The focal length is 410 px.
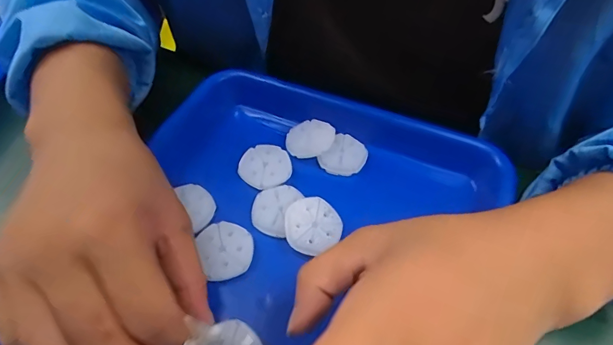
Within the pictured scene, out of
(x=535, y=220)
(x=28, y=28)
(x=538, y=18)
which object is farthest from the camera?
(x=28, y=28)

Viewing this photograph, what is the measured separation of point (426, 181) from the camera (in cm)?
31.2

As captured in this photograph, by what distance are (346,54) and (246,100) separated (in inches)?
3.58

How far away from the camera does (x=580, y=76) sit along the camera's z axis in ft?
0.822

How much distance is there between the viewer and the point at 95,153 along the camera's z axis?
0.224m

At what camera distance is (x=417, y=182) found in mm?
314

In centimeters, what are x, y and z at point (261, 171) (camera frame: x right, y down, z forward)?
(-3.2, -0.1, 30.0)

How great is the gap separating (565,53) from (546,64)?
0.011 metres

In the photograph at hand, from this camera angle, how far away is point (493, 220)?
0.204 meters

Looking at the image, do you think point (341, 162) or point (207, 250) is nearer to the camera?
point (207, 250)

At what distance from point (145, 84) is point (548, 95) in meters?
0.289

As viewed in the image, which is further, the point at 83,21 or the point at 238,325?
the point at 83,21

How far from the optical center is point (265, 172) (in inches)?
11.78

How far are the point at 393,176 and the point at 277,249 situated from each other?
110 millimetres

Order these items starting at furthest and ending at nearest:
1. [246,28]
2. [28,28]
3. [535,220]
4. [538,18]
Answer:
1. [246,28]
2. [28,28]
3. [538,18]
4. [535,220]

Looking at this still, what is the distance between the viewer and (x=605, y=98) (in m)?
0.261

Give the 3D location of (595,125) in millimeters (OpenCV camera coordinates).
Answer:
(196, -32, 280)

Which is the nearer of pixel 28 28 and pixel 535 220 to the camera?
pixel 535 220

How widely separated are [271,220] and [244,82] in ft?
0.425

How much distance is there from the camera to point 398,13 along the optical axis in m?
0.278

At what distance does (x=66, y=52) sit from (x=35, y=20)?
0.087ft

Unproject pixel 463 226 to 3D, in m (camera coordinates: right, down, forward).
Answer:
(0.076, 0.026, 0.200)

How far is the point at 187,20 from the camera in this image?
0.353 meters
